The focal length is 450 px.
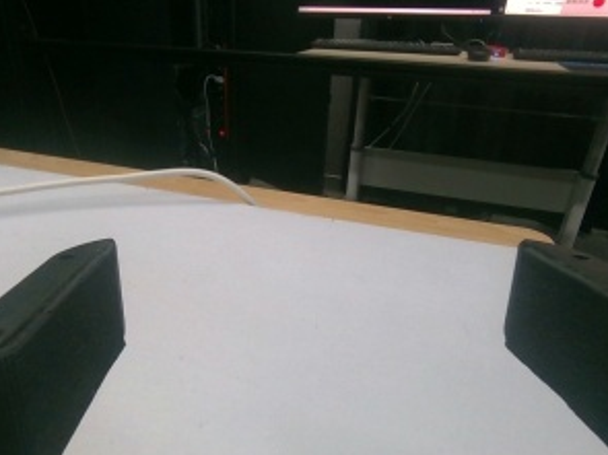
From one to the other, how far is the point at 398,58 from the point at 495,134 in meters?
0.988

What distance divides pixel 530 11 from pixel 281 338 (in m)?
1.521

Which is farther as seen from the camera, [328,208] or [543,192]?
[543,192]

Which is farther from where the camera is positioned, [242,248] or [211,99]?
[211,99]

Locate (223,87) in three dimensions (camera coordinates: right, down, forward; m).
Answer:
(-0.392, -0.677, 2.142)

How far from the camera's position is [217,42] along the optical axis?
2.056m

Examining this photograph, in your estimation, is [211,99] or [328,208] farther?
[211,99]

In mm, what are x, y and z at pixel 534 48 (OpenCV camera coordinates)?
(748, -586, 1532)

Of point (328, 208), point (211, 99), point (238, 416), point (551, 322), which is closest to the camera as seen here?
point (551, 322)

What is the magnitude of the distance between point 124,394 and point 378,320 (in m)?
0.153

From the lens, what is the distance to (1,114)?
4.377 feet

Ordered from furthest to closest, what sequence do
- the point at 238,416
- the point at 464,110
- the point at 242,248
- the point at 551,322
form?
the point at 464,110 → the point at 242,248 → the point at 238,416 → the point at 551,322

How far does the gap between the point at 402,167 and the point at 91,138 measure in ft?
3.903

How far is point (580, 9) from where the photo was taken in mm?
1368

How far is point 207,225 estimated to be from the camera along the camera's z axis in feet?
1.280

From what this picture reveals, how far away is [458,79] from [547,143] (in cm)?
106.7

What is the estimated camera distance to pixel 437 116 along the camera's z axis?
6.696ft

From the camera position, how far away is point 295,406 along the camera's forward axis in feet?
0.705

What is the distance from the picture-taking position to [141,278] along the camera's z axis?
0.994 feet

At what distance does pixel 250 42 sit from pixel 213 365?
206.0 centimetres

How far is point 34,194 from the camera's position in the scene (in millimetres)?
426

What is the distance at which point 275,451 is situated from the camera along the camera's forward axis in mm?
190

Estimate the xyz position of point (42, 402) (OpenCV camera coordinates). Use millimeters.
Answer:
(-38, 25, 61)
